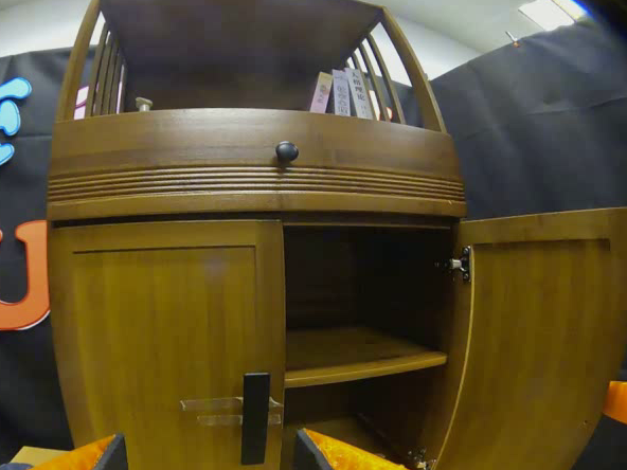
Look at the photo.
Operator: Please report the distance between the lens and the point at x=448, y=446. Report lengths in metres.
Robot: about 0.394m
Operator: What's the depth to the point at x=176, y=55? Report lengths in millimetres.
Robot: about 636mm
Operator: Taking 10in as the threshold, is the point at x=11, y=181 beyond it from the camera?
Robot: yes
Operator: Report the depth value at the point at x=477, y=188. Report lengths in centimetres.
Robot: about 108.7cm
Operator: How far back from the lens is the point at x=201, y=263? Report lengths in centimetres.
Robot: about 34.4cm
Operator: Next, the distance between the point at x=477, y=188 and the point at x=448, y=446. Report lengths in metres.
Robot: about 0.941m
